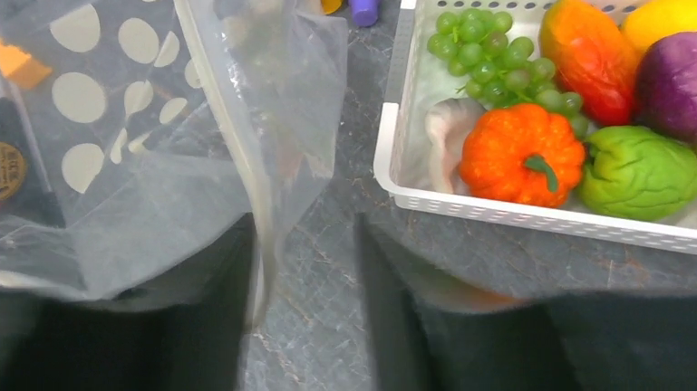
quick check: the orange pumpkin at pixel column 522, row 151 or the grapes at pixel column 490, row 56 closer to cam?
the orange pumpkin
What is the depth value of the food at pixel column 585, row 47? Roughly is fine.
~29 centimeters
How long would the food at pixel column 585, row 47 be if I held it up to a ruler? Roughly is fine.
~10 centimeters
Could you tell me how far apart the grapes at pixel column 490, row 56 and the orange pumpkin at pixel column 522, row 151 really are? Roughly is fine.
~9 centimeters
